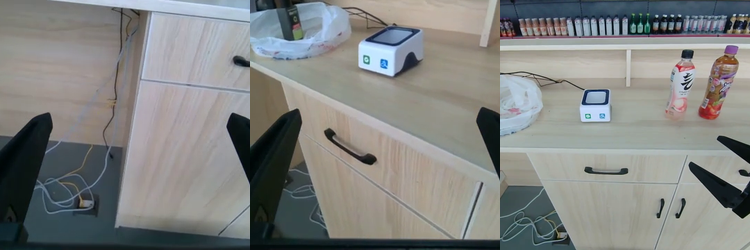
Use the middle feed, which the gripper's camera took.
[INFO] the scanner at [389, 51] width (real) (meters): 0.136
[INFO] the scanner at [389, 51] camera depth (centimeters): 41.8
